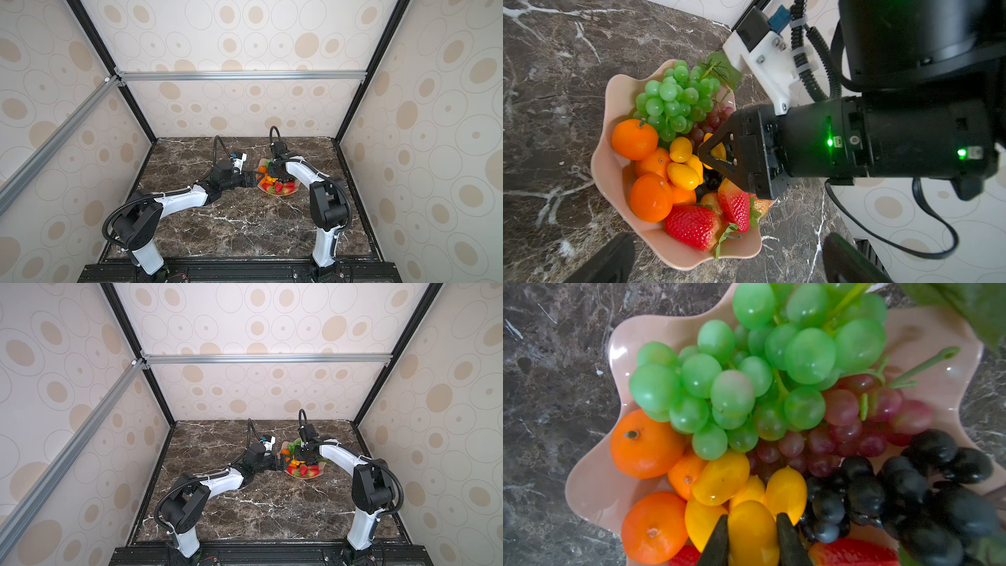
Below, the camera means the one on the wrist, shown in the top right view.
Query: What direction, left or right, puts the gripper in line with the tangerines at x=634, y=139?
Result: Hmm, left.
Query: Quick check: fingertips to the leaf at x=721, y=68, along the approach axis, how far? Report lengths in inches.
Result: Something like 9.4 inches.
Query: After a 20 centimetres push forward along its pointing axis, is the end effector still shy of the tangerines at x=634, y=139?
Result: no
